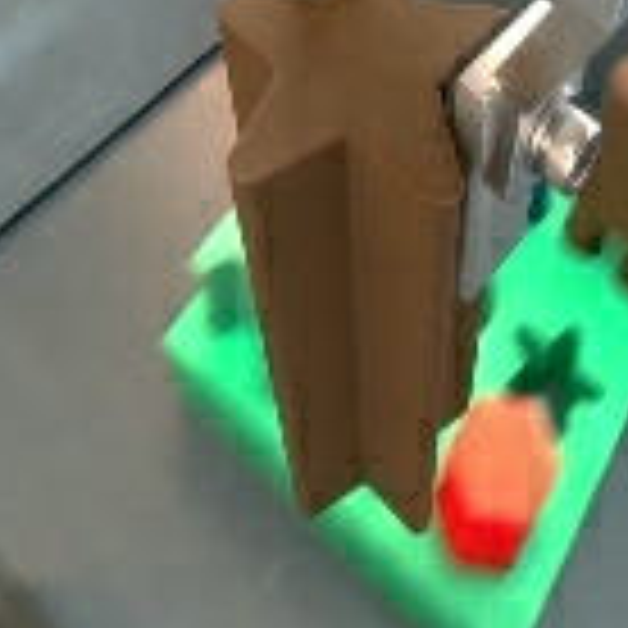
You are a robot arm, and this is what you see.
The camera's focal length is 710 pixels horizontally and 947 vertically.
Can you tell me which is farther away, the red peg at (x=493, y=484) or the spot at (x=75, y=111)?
It's the spot at (x=75, y=111).

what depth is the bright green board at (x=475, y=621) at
Maybe 340 millimeters.

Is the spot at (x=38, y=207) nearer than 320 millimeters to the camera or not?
No.

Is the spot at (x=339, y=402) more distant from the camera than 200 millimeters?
No.

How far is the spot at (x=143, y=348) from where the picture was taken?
Depth: 466 millimeters.

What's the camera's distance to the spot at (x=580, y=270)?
About 419 millimeters from the camera.

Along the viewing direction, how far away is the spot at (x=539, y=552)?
I'd estimate 350 millimeters.

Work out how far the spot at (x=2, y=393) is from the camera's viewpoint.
The spot at (x=2, y=393) sits about 457 millimeters away.

